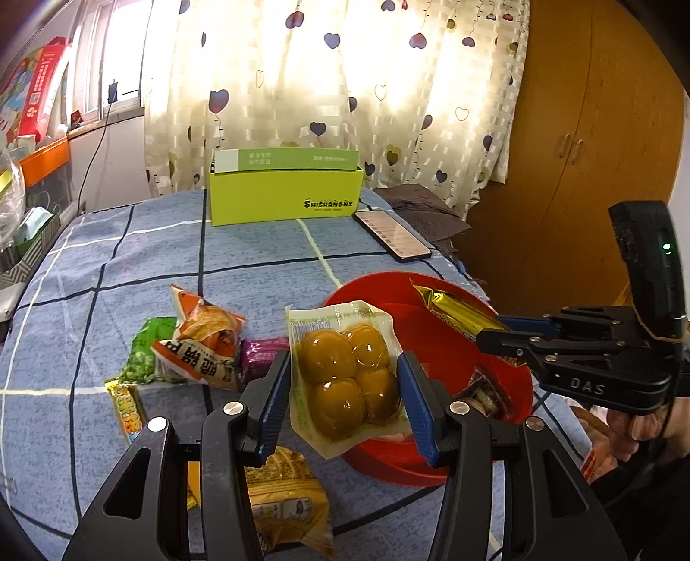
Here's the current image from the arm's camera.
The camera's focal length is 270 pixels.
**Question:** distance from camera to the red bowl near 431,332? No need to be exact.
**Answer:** 295mm

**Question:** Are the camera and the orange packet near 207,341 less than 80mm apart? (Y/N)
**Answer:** N

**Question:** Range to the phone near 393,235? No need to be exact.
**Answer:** 446mm

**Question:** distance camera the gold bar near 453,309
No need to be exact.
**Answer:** 209mm

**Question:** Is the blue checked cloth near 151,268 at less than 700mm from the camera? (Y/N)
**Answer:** Y

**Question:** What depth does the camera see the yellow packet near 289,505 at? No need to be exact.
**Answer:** 112mm

